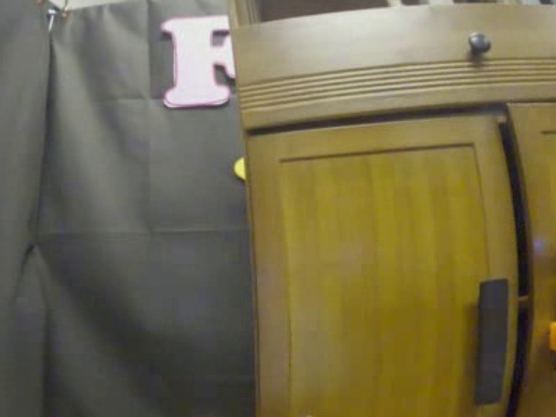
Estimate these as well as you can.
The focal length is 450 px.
1. Need the closer of the spot at pixel (363,398) and the spot at pixel (72,160) to the camera.
the spot at pixel (363,398)
2. Need the closer of the spot at pixel (111,123) and the shoe cabinet at (444,84) to the camera.
the shoe cabinet at (444,84)
3. Can you tell how far the spot at pixel (267,163) is from the camera? Roughly is fine.
523 mm
4. Estimate depth: the spot at pixel (287,260). Roughly is fine.
507 mm
5. Quick one: depth of the spot at pixel (382,210)? Roughly is fine.
499 mm
6. What depth would a depth sensor at the camera report for the spot at pixel (273,266)? Roughly is fine.
508 mm
